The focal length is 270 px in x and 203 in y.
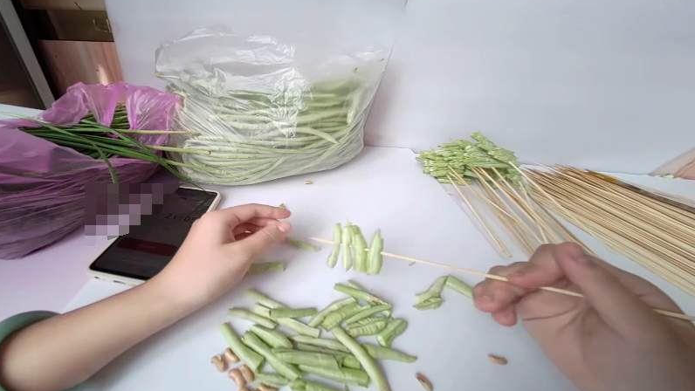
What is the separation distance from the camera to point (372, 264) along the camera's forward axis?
0.242 m

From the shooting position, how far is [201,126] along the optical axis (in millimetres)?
302

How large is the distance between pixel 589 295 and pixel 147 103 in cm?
41.7

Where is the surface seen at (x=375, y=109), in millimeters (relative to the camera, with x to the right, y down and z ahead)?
(55, -214, 522)

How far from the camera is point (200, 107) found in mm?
297

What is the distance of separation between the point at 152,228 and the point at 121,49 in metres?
0.465

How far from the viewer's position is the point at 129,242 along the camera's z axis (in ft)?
0.824

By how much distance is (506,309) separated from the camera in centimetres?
23.0

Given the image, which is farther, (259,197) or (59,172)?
(259,197)

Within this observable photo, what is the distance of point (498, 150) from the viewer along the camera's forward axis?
465 millimetres

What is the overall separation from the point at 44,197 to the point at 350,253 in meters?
0.271

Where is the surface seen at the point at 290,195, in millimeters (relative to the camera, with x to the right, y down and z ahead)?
(-81, 1, 401)

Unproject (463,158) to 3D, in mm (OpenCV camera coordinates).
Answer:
(163, -78, 468)

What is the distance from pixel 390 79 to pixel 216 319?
0.497 metres

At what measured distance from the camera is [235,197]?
1.191 feet

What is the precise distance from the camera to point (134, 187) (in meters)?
0.301

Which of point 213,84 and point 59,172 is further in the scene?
point 213,84

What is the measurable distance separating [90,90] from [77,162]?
0.213 m

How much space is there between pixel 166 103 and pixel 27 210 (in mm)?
202

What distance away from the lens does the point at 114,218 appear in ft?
0.901
